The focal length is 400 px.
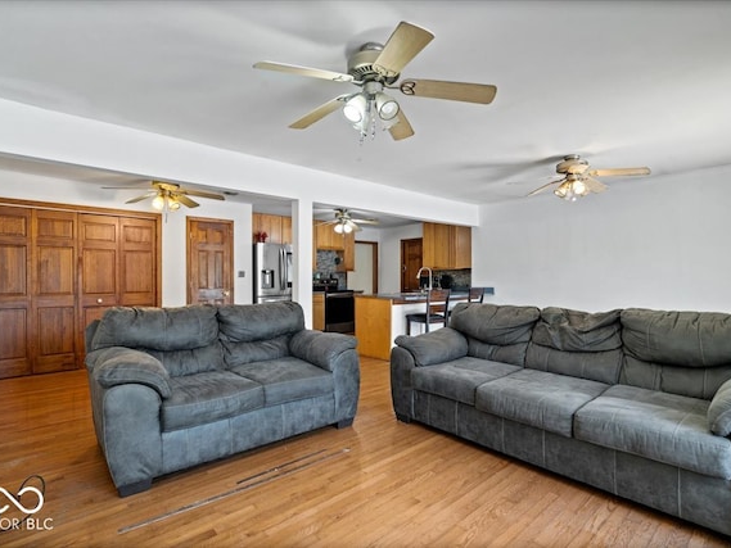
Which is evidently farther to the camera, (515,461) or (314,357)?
(314,357)

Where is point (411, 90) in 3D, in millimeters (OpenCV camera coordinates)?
(234, -931, 2015)

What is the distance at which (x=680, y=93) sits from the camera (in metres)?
2.64

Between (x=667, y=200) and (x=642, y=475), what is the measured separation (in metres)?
4.15

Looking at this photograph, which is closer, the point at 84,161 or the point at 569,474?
the point at 569,474

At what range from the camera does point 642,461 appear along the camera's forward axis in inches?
79.1

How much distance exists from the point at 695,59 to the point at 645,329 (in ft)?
5.34

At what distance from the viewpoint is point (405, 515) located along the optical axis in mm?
2007

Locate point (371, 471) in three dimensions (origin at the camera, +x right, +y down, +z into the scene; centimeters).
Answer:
(4, 121, 244)

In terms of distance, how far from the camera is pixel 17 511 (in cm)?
201

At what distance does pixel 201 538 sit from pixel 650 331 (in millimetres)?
2894

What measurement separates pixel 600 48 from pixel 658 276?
13.0ft

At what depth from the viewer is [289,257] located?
6.73 meters

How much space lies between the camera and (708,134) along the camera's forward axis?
135 inches

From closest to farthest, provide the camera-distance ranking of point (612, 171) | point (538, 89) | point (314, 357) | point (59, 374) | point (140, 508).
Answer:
1. point (140, 508)
2. point (538, 89)
3. point (314, 357)
4. point (612, 171)
5. point (59, 374)

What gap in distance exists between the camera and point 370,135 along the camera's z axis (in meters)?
3.36

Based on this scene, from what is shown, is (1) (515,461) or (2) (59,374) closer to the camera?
(1) (515,461)

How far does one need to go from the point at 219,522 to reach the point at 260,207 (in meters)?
5.13

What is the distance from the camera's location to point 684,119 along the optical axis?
3.11 metres

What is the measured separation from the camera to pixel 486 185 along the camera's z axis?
5.28m

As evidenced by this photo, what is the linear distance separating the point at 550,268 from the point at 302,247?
154 inches

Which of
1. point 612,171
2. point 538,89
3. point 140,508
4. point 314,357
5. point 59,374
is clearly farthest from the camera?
point 59,374

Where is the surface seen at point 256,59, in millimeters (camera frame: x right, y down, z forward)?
(-601, -1180, 2184)
